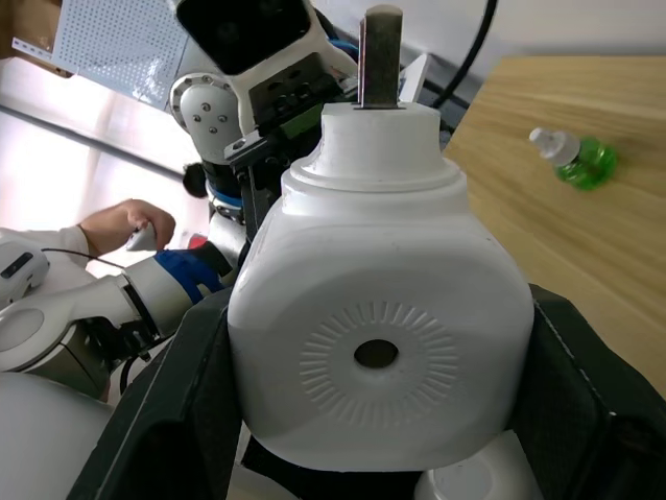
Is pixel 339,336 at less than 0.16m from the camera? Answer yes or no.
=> yes
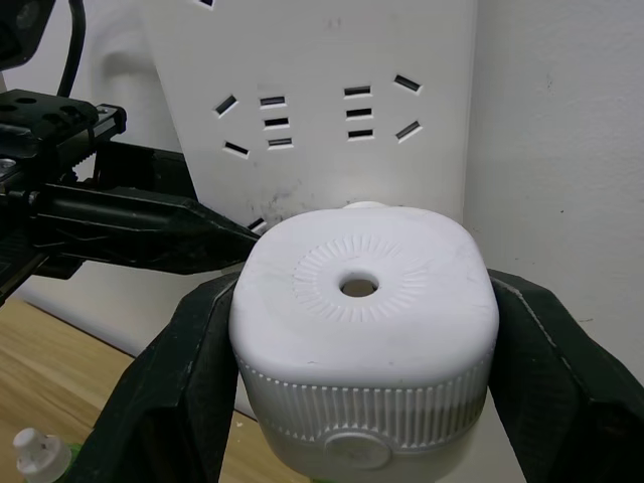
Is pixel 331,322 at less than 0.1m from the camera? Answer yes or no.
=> yes
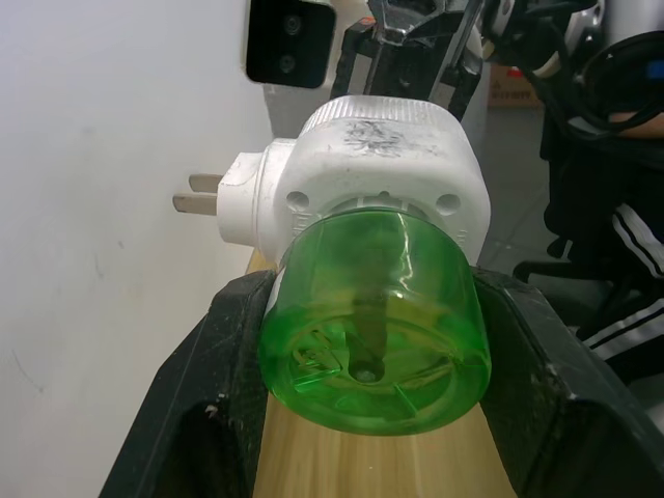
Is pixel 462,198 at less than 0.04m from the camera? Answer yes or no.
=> no
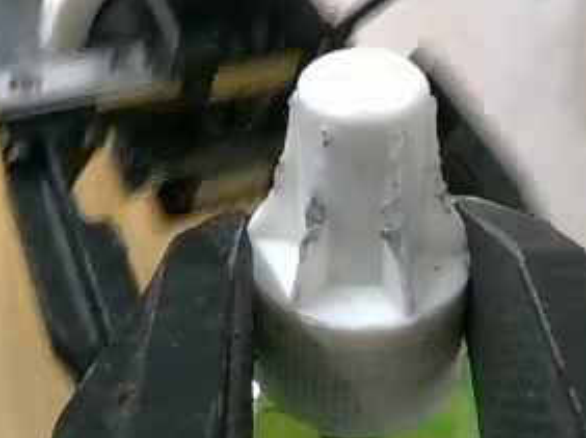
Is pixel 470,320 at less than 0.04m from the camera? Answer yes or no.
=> no
